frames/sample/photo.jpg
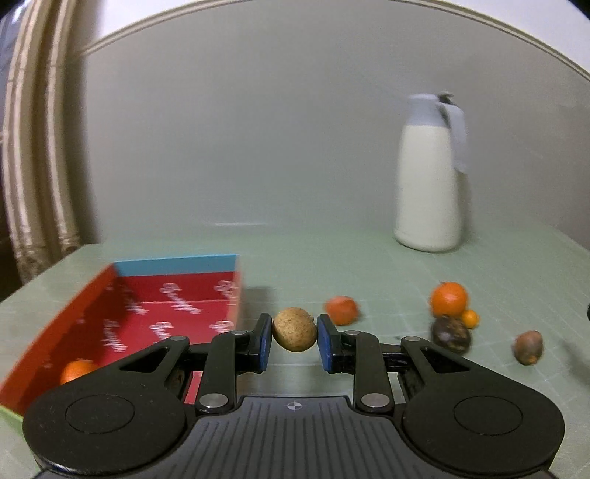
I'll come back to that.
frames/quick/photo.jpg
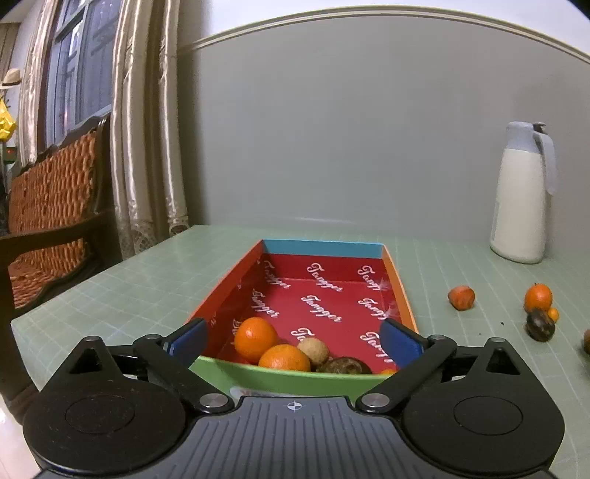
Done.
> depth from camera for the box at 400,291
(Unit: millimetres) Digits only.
240
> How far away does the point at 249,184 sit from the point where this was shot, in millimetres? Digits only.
689
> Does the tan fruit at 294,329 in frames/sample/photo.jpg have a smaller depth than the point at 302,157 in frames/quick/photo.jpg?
Yes
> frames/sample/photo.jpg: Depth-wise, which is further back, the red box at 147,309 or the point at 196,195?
point at 196,195
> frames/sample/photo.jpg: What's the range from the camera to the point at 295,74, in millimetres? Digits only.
459
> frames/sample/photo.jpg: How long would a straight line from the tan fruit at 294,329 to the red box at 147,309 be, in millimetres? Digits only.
242
